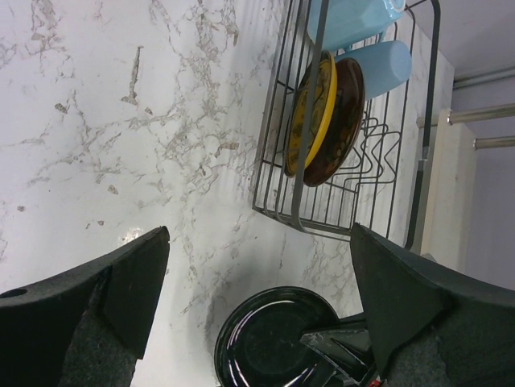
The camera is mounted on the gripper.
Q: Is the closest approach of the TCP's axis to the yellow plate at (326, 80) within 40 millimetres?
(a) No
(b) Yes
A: (a)
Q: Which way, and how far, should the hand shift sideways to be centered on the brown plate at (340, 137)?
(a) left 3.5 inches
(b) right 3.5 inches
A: (b)
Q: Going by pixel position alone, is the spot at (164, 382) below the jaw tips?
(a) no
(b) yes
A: (b)
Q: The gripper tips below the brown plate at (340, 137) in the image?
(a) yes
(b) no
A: (a)
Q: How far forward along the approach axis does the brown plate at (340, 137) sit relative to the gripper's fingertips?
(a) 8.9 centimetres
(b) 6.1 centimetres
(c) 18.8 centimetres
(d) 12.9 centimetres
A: (c)
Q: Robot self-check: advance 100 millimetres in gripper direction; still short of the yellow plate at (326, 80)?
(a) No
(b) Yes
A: (b)
